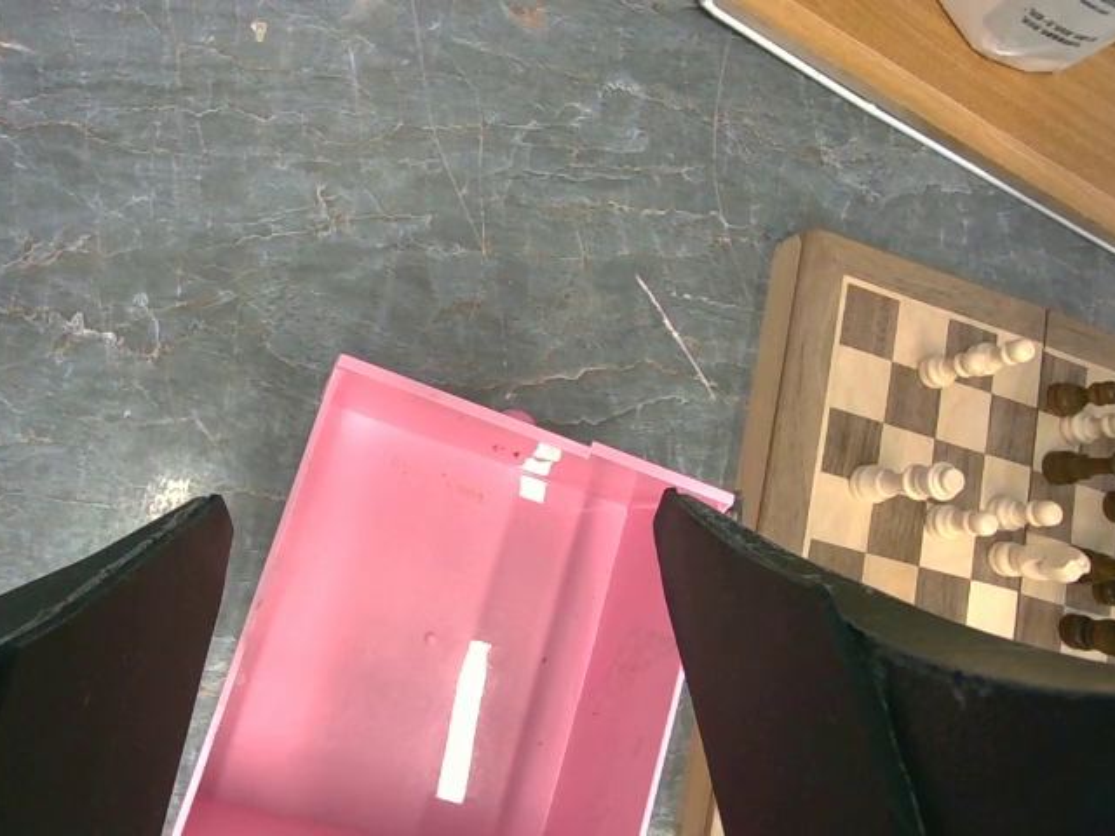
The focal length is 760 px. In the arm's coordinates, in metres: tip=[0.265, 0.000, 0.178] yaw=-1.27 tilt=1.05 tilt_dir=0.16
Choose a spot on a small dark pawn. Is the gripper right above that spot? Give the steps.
Small dark pawn: pixel (1067, 396)
Where the gripper would land: (350, 524)
Error right in the image ≈ 0.352 m
Error up in the image ≈ 0.064 m
Image right, in the arm's axes = (cos(yaw), sin(yaw)) = (cos(-1.27), sin(-1.27)) = (0.296, -0.955)
Image up, in the arm's axes = (-sin(yaw), cos(yaw)) = (0.955, 0.296)
Move = error right × image right + error up × image up = 0.352 × (0.296, -0.955) + 0.064 × (0.955, 0.296) = (0.165, -0.317) m
Goal = tip + move = (0.265, 0.000) + (0.165, -0.317) = (0.430, -0.317) m
Length of the move = √(0.165² + (-0.317)²) = 0.357 m
Lined up (within 0.02 m)? 0.357 ≥ 0.02, so no
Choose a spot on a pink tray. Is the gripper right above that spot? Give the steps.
Pink tray: pixel (452, 695)
Where the gripper would land: (350, 524)
Error right in the image ≈ 0.044 m
Error up in the image ≈ -0.069 m
Image right, in the arm's axes = (cos(yaw), sin(yaw)) = (cos(-1.27), sin(-1.27)) = (0.296, -0.955)
Image up, in the arm's axes = (-sin(yaw), cos(yaw)) = (0.955, 0.296)
Move = error right × image right + error up × image up = 0.044 × (0.296, -0.955) + (-0.069) × (0.955, 0.296) = (-0.053, -0.062) m
Goal = tip + move = (0.265, 0.000) + (-0.053, -0.062) = (0.212, -0.062) m
Length of the move = √((-0.053)² + (-0.062)²) = 0.082 m
Lined up (within 0.02 m)? 0.082 ≥ 0.02, so no
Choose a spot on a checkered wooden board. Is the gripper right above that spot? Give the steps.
Checkered wooden board: pixel (974, 425)
Where the gripper would land: (350, 524)
Error right in the image ≈ 0.298 m
Error up in the image ≈ 0.048 m
Image right, in the arm's axes = (cos(yaw), sin(yaw)) = (cos(-1.27), sin(-1.27)) = (0.296, -0.955)
Image up, in the arm's axes = (-sin(yaw), cos(yaw)) = (0.955, 0.296)
Move = error right × image right + error up × image up = 0.298 × (0.296, -0.955) + 0.048 × (0.955, 0.296) = (0.134, -0.270) m
Goal = tip + move = (0.265, 0.000) + (0.134, -0.270) = (0.399, -0.270) m
Length of the move = √(0.134² + (-0.270)²) = 0.301 m
Lined up (within 0.02 m)? 0.301 ≥ 0.02, so no
